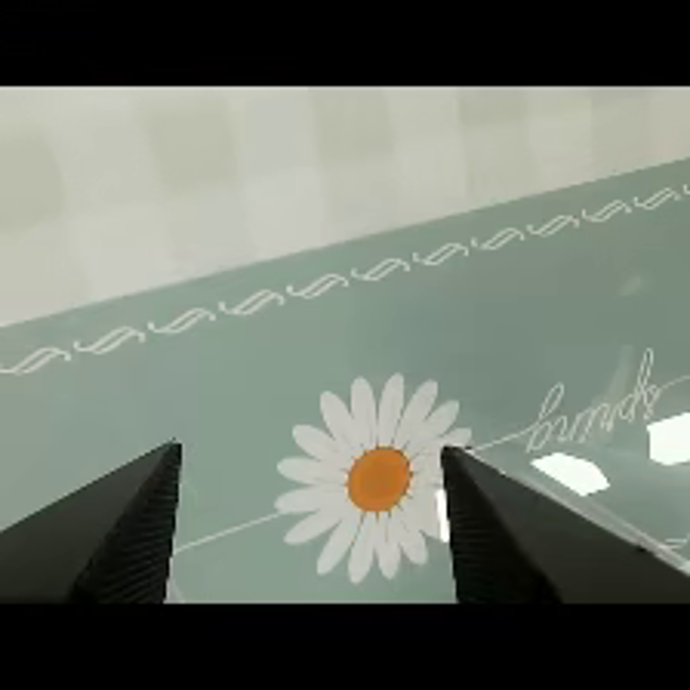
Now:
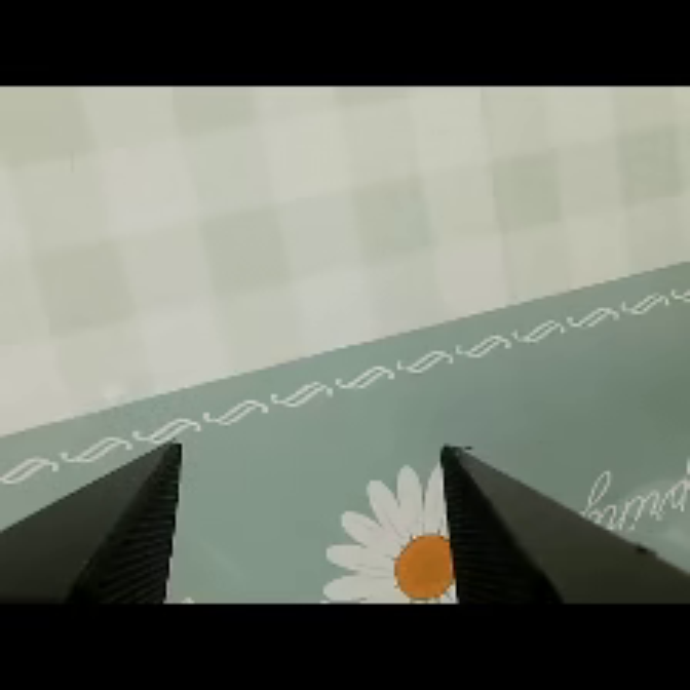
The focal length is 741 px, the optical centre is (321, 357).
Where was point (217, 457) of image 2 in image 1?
[162, 368]
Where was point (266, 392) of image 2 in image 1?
[214, 300]
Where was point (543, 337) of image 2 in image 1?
[502, 244]
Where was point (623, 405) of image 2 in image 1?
[579, 316]
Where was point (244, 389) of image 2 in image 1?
[191, 297]
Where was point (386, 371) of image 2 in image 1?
[340, 278]
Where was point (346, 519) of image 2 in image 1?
[298, 433]
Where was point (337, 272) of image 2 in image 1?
[289, 172]
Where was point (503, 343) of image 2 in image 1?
[461, 251]
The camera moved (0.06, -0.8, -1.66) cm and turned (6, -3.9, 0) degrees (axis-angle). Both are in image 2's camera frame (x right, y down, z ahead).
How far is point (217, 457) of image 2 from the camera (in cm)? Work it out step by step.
In image 1: (162, 368)
Lens distortion: small
Without the rotation = (162, 368) rotated by (-6, 3.9, 0) degrees = (213, 445)
Parallax in y = 445 - 457 = -12 px
Pixels from centre = 445 - 357 = 88 px
Depth = (focal length · move down - pixels from centre · move ahead) / parallax = (741 · (-0.8) - 88 · (-1.66)) / (-12) = (-592.8 - (-146.08)) / (-12) = -446.72 / (-12) = 37.2 cm
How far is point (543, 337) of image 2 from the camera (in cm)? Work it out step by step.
In image 1: (502, 244)
Lens distortion: small
Without the rotation = (502, 244) rotated by (-6, 3.9, 0) degrees = (554, 321)
Parallax in y = 321 - 337 = -16 px
Pixels from centre = 321 - 357 = -36 px
Depth = (focal length · move down - pixels from centre · move ahead) / parallax = (741 · (-0.8) - (-36) · (-1.66)) / (-16) = (-592.8 - 59.76) / (-16) = -652.56 / (-16) = 40.8 cm
